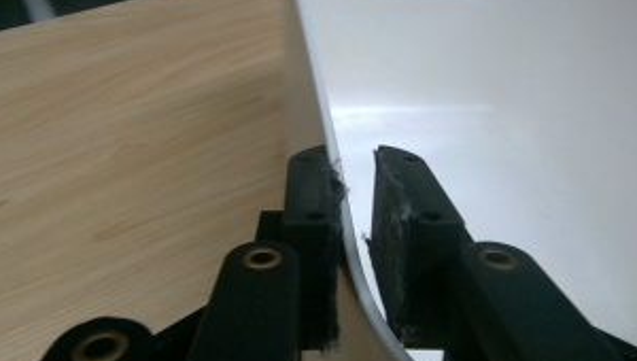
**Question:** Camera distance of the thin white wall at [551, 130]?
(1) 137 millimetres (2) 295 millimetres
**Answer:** (2)

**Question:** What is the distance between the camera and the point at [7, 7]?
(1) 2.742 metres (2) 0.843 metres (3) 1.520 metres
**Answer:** (3)

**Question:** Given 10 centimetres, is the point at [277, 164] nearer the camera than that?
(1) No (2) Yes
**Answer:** (1)

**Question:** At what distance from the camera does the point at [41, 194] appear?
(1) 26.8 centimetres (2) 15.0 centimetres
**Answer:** (1)

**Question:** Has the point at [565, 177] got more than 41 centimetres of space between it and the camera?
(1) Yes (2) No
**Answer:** (2)

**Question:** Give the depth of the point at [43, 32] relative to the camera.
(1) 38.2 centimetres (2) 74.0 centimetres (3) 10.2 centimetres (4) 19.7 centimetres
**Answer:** (1)

